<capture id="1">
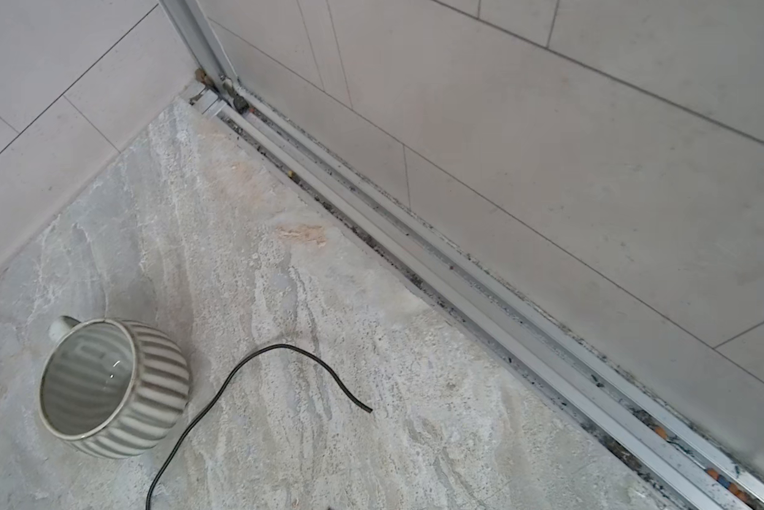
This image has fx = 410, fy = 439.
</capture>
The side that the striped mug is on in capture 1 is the left.
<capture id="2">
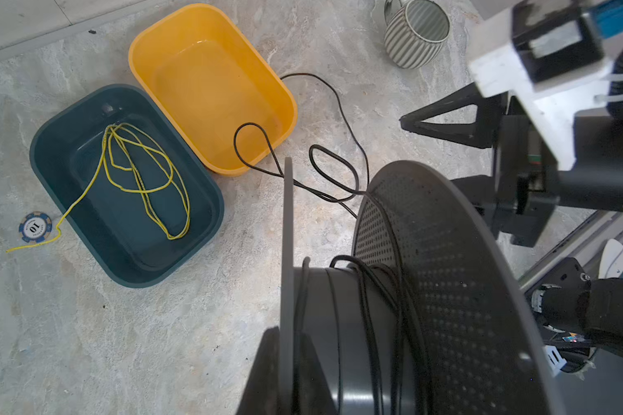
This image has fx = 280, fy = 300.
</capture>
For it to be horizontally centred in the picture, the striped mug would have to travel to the left.
